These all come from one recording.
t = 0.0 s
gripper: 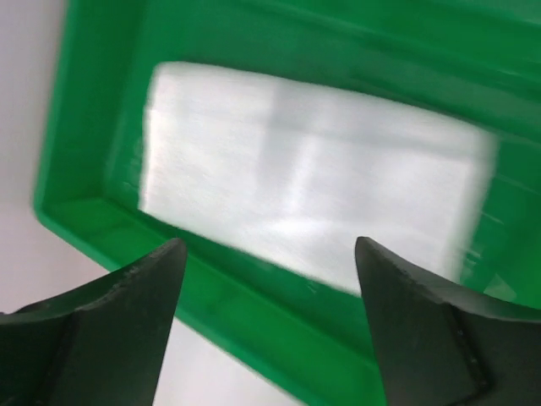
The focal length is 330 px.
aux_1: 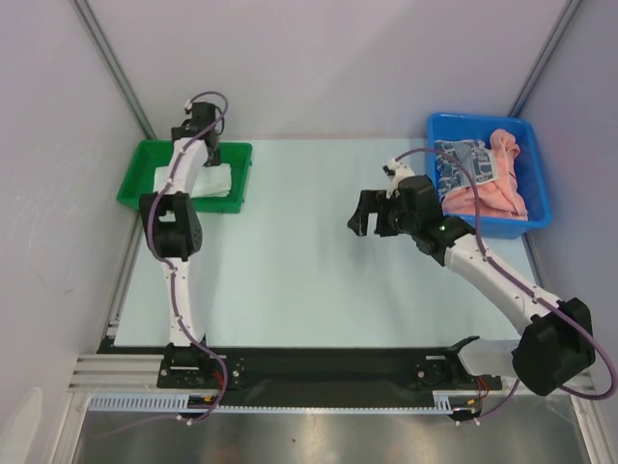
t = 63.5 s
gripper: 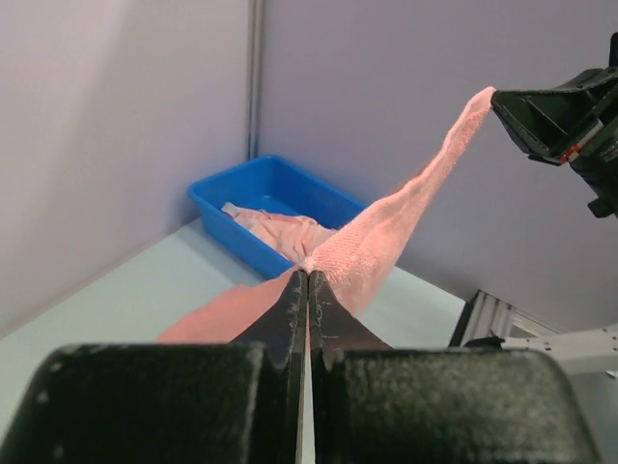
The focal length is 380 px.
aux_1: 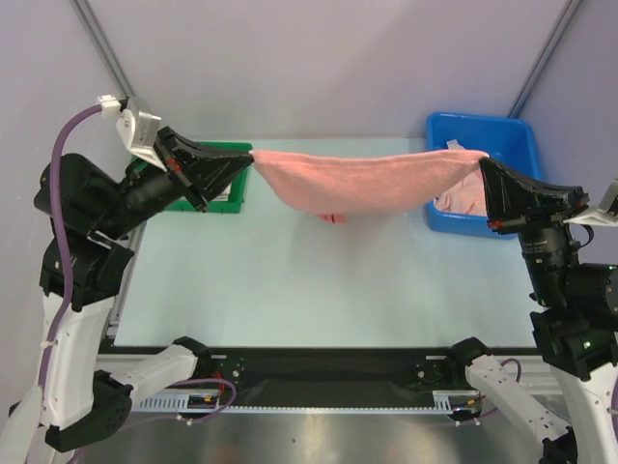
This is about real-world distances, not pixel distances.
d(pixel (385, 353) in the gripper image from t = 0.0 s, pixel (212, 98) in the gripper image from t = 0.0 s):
7.7 inches.
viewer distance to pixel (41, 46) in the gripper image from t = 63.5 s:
21.3 inches.
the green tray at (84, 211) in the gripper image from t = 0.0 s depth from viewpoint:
11.6 inches.
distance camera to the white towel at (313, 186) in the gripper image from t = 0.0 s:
8.6 inches.
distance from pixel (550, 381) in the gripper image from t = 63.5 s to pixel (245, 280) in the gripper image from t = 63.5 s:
34.1 inches.
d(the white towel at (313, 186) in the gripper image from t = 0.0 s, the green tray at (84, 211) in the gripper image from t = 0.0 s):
8.1 inches.
